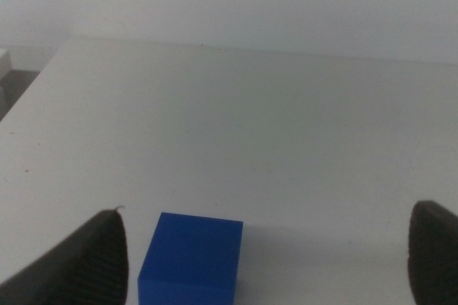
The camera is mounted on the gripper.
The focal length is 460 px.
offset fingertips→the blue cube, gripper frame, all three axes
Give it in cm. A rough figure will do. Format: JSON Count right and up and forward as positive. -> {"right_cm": -4, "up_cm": -9, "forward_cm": 11}
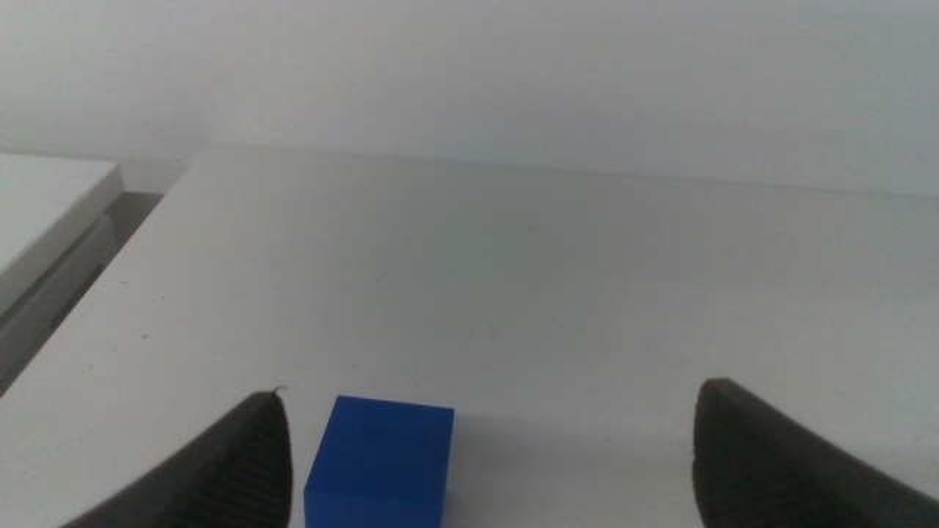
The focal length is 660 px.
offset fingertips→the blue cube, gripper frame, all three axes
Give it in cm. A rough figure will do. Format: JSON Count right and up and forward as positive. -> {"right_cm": -4, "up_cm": -9, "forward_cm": 11}
